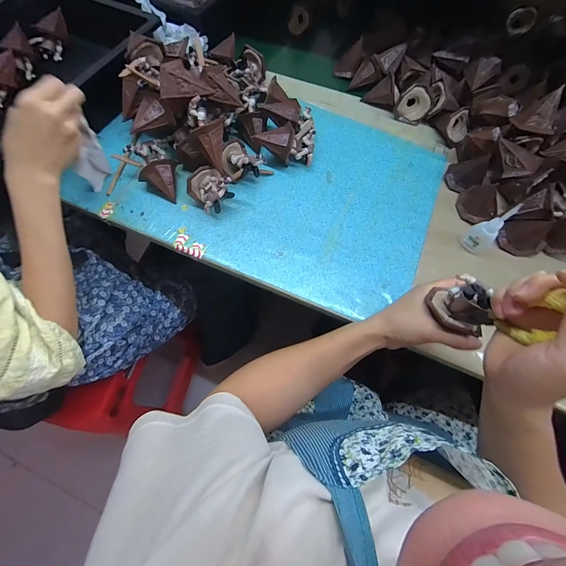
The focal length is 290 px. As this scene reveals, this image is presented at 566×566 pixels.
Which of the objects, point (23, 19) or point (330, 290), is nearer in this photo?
point (330, 290)

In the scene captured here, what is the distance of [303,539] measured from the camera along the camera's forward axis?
158 millimetres

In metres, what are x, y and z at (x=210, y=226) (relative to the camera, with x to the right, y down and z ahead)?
(-0.116, -0.092, 0.461)

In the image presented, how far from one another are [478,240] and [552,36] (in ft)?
2.01

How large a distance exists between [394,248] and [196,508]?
41.4cm

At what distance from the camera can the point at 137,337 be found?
1.904 ft

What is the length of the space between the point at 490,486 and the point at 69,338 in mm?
463

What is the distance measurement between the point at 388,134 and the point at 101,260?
0.62 metres

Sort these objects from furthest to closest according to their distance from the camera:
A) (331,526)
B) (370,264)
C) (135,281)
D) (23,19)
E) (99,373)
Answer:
(23,19), (135,281), (99,373), (370,264), (331,526)

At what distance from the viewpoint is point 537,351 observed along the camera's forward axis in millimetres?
236

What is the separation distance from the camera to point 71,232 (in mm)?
684

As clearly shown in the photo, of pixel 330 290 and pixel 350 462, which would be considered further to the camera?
pixel 330 290

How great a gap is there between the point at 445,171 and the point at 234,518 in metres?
0.57

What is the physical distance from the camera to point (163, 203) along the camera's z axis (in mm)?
477

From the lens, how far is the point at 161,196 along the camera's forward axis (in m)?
0.48

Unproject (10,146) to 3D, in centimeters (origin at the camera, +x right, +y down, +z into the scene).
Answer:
(-30.8, -15.5, 31.5)

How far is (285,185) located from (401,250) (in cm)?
21.8

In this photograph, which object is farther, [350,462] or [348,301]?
[348,301]

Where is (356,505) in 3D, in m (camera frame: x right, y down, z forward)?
(0.046, 0.142, 0.197)

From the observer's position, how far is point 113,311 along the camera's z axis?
1.798 feet

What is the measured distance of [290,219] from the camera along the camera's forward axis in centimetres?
47.3

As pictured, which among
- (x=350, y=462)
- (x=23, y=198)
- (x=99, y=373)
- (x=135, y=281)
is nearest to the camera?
(x=350, y=462)

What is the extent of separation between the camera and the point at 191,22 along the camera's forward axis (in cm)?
55.4
